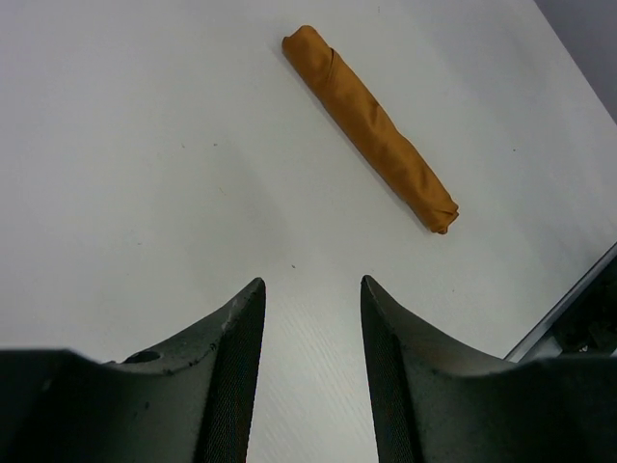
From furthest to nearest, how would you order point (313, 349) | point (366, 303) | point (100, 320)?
point (313, 349), point (100, 320), point (366, 303)

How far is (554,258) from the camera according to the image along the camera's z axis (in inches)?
18.45

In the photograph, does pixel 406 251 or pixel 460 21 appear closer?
pixel 406 251

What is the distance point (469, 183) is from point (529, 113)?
167mm

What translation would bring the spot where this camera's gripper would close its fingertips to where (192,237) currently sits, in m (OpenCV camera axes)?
(-0.105, -0.015, 0.183)

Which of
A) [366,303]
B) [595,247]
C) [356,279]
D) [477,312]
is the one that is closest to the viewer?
[366,303]

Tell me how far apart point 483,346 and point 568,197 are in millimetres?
253

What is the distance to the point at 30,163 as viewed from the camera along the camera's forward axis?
0.30 metres

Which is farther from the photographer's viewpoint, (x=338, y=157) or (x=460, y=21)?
(x=460, y=21)

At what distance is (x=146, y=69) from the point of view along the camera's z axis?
35.4cm

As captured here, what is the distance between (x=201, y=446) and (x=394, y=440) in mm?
40

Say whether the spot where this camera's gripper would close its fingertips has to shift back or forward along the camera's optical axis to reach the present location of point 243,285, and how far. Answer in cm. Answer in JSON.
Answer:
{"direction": "forward", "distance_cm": 18.9}

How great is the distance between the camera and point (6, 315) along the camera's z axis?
27.6cm

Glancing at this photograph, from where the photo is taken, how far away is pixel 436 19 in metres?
0.50

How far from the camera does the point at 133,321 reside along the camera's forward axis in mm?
302

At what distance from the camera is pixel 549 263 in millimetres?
464

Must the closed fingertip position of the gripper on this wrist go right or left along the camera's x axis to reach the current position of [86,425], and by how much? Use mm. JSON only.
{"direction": "left", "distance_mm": 23}

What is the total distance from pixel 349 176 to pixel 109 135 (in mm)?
230

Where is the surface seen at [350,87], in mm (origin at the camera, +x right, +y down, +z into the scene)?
(38, -151, 391)

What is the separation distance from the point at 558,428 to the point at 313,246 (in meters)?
0.34

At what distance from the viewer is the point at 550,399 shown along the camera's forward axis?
33 millimetres

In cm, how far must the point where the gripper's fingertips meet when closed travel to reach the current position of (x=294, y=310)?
20.6

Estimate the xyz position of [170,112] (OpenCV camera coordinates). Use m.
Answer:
(-0.135, -0.113, 0.352)

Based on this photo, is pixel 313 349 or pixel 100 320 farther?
pixel 313 349

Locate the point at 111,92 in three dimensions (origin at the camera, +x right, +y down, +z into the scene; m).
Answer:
(-0.183, -0.128, 0.339)

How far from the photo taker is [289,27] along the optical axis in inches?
16.47

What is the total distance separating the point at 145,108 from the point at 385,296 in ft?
1.04
